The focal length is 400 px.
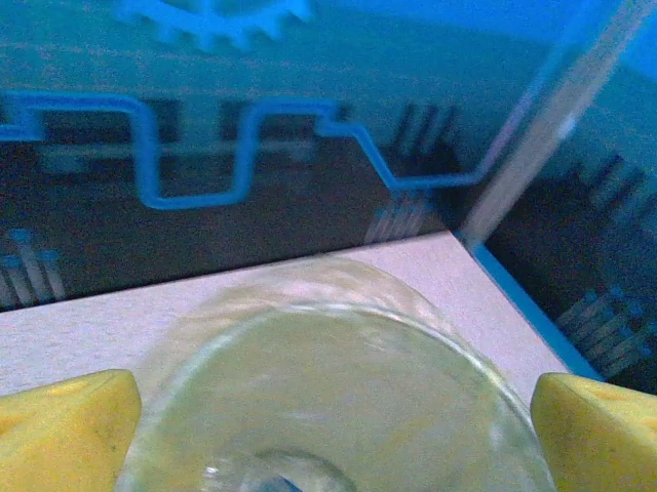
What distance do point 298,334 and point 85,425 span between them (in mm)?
214

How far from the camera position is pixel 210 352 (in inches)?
9.45

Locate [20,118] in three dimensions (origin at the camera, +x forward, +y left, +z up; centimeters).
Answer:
(36.3, 28.3, 11.7)

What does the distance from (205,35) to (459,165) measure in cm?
49.3

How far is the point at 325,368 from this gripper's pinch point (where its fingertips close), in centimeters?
24.6

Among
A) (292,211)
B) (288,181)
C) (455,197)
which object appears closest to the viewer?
(288,181)

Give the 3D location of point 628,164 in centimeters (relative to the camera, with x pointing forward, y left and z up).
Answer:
(62.8, -47.7, 12.9)

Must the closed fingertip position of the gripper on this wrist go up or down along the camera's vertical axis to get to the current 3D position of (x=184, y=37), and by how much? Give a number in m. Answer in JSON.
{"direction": "up", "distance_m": 0.231}

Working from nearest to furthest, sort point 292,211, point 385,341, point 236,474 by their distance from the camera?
point 385,341 → point 236,474 → point 292,211

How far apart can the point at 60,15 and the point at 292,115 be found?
24.3 centimetres

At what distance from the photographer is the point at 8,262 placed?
46.2 centimetres

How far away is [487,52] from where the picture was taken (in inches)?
21.74

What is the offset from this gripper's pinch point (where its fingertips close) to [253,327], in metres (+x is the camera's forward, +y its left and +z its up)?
(0.166, 0.050, -0.019)

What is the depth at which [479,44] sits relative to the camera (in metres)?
0.535

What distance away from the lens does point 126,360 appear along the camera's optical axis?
50.2cm

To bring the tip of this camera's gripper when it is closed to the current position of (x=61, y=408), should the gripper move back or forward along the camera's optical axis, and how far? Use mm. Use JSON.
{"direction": "back", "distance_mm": 22}

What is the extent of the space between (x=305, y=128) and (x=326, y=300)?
0.301 metres

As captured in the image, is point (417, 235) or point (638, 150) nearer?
point (638, 150)

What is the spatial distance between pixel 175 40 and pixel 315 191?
286mm

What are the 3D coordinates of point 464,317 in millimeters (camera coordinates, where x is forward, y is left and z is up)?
(713, -243, -129)

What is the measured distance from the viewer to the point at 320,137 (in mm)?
535

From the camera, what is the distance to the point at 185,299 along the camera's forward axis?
58.4cm

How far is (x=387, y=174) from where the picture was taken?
0.650 meters

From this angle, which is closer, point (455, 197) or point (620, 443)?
point (620, 443)

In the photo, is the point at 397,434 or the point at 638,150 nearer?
the point at 397,434

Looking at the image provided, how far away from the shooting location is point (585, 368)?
0.720m
